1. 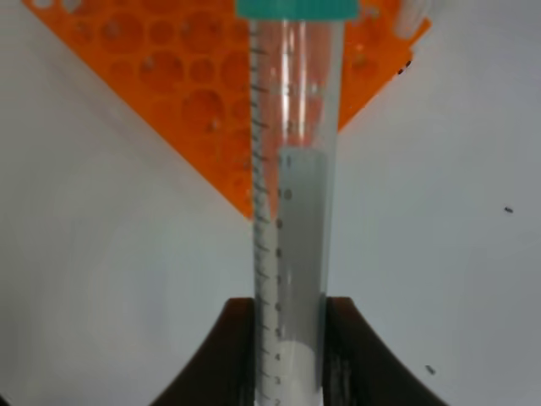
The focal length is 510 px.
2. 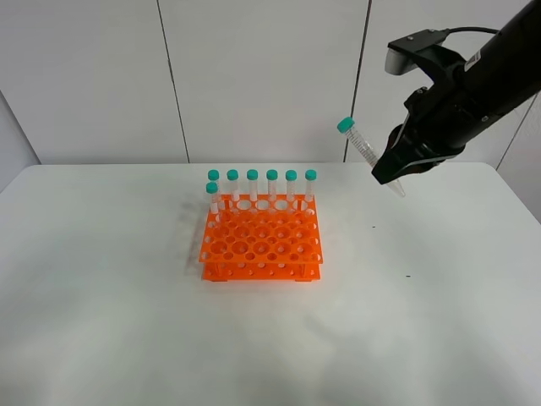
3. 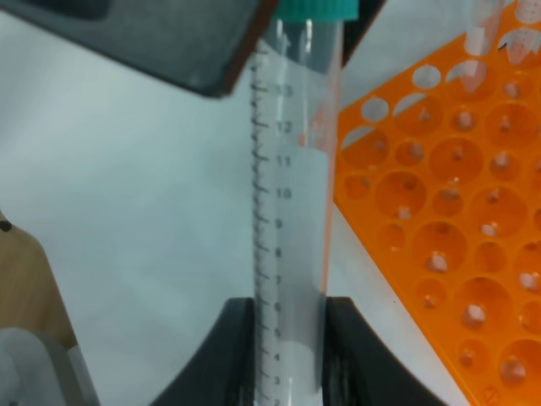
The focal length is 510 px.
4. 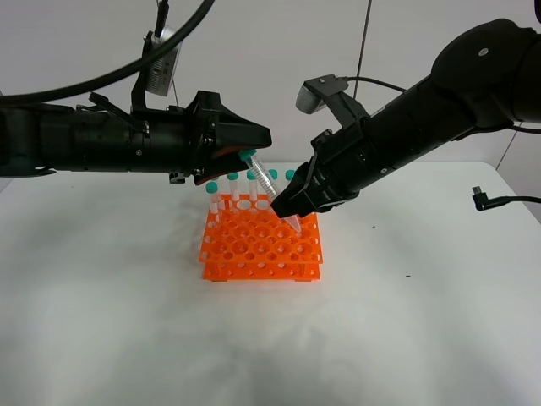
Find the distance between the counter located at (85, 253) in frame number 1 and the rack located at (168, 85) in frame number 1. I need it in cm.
12.7 cm
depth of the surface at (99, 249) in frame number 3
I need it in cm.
37.6 cm
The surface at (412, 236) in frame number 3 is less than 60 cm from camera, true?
yes
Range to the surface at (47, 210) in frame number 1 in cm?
35.8 cm
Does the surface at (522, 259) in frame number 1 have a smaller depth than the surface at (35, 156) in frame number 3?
yes
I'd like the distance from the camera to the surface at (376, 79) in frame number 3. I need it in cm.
35.3 cm
